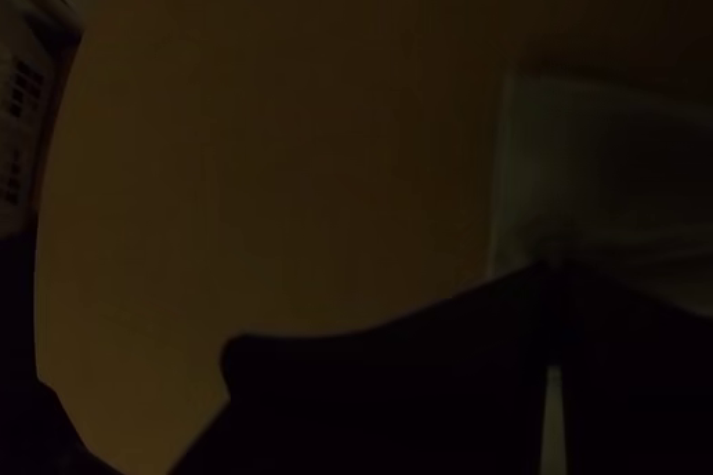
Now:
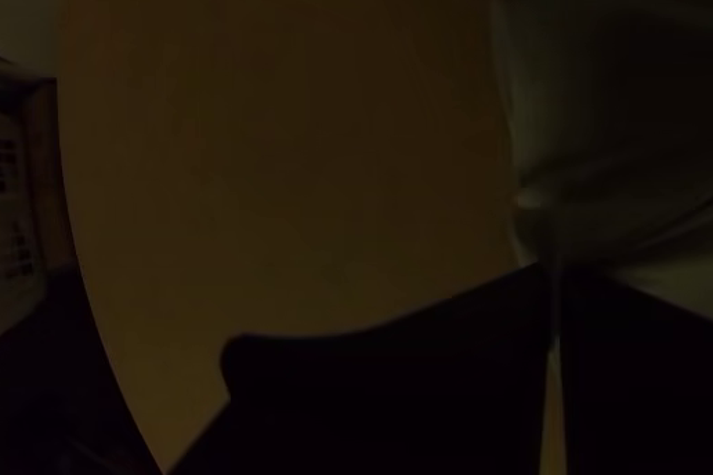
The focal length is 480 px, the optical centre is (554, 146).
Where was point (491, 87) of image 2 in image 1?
[484, 171]
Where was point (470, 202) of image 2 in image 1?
[427, 287]
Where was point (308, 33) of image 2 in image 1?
[319, 64]
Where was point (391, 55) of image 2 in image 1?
[392, 110]
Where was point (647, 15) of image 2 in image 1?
[672, 131]
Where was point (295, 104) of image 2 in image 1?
[283, 129]
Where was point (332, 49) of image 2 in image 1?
[336, 86]
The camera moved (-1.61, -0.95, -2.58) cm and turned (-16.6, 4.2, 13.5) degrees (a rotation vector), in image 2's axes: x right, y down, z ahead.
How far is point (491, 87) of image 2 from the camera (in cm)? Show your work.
In image 1: (484, 171)
Lens distortion: small
Without the rotation = (484, 171) rotated by (16.6, -4.2, -13.5) degrees = (437, 51)
Shift in x = 437 - 491 = -54 px
Pixels from centre = 437 - 554 = -117 px
Depth = (focal length * move right - pixels from centre * move ahead) / shift = (480 * (-1.61) - (-117) * (-2.58)) / (-54) = (-772.8 - 301.86) / (-54) = -1074.66 / (-54) = 19.9 cm
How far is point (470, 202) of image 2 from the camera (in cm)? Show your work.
In image 1: (427, 287)
Lens distortion: too large to triangulate
Depth by eye: about 20.0 cm
